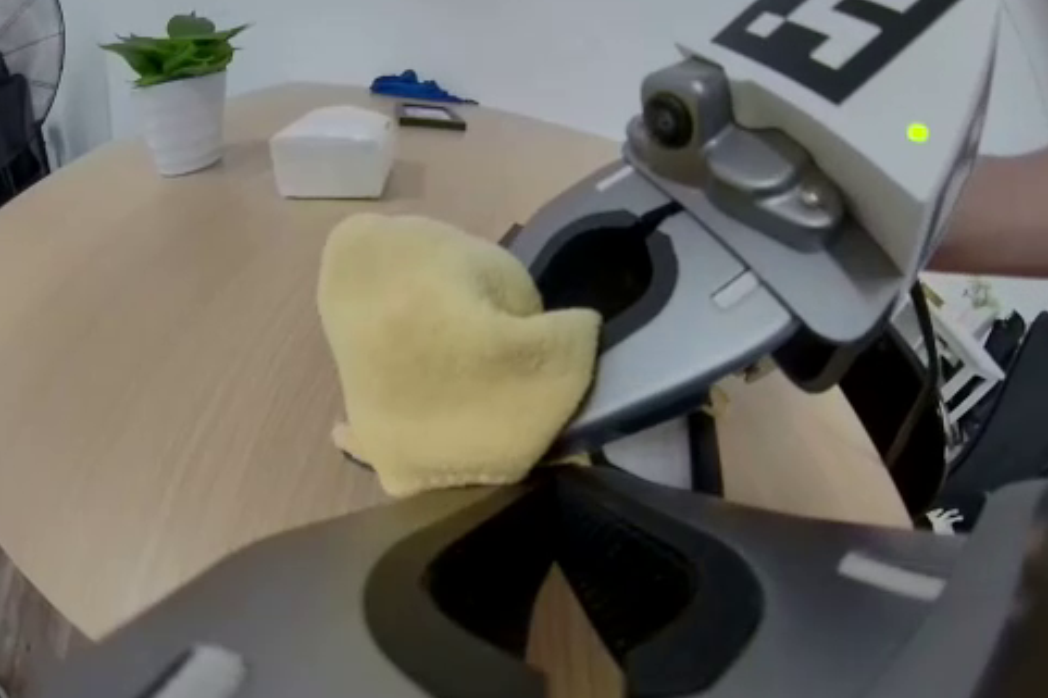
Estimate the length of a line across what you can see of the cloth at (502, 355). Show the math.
Real size ≈ 7.8 cm
Endpoints: (333, 355), (596, 355)
Apparent size = 596 - 333 = 263 px
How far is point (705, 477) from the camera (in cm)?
13.4
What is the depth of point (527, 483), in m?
0.076
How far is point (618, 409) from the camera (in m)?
0.097
